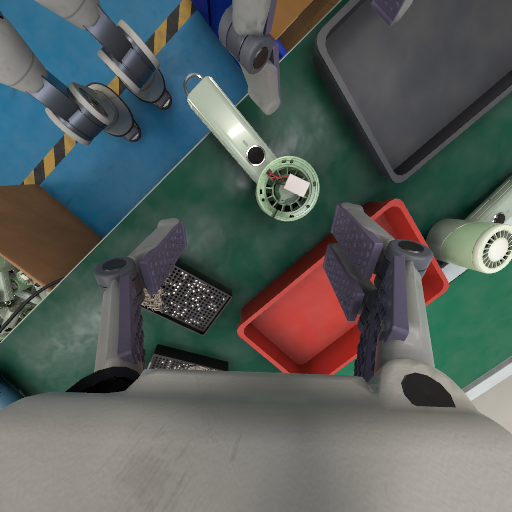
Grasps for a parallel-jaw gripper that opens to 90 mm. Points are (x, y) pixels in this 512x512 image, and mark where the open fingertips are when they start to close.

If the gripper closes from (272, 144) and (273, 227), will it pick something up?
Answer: Yes

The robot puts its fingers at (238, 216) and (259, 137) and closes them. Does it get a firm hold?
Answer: No

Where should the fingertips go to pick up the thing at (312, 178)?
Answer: [[271, 224], [293, 147]]

